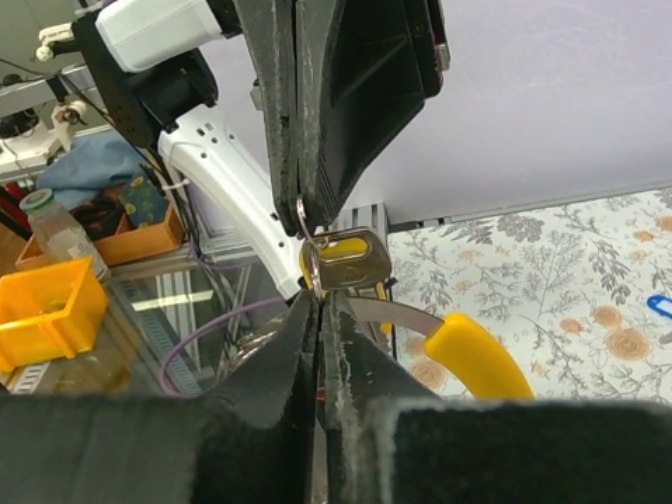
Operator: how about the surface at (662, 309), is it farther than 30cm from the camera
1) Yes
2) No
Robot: 1
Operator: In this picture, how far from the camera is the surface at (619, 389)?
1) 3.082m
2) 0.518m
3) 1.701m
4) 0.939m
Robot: 2
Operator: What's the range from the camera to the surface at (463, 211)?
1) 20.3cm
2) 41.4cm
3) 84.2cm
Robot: 3
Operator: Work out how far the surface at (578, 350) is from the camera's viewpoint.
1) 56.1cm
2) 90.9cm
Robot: 1
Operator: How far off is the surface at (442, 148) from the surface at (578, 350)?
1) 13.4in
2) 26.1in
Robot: 1
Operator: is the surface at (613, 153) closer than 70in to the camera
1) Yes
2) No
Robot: 1
